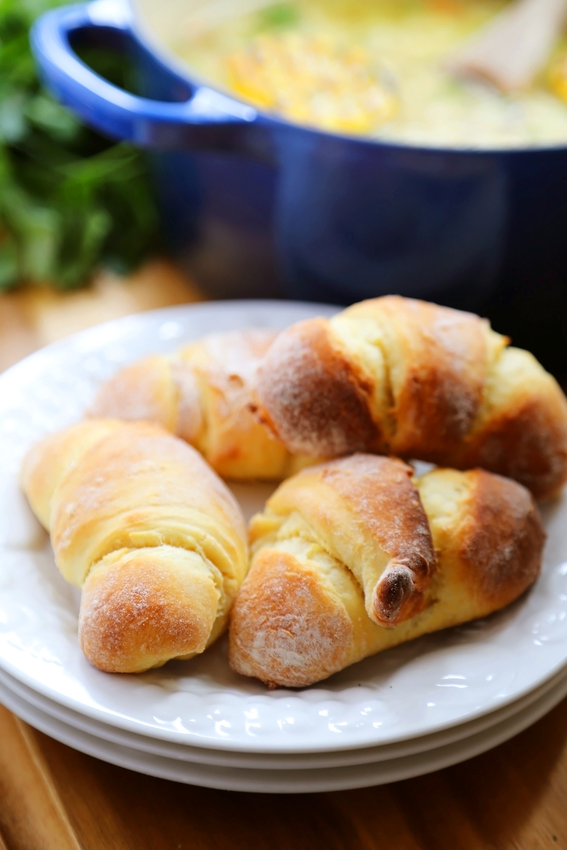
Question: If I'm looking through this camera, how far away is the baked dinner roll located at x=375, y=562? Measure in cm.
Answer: 42

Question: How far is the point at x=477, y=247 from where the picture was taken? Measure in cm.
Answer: 54

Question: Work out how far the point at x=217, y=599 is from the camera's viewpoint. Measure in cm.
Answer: 42

